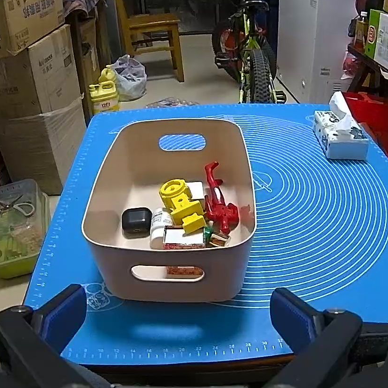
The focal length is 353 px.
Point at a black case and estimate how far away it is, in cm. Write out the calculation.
Position in the image: (135, 221)
Endpoints: (121, 224), (151, 220)
Size in pixels = √((151 − 121)² + (224 − 220)²) = 30 px
Physical size ≈ 4.7 cm
Depth = focal length × physical size ÷ size in pixels = 353 × 4.7 ÷ 30 = 55.3 cm
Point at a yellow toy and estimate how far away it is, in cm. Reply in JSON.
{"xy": [180, 200], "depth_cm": 50.8}
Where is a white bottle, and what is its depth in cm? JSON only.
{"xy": [159, 224], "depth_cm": 51.2}
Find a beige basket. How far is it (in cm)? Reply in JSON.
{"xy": [103, 200], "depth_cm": 49.0}
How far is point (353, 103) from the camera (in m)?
1.28
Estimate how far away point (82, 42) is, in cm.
160.9
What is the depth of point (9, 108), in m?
1.16
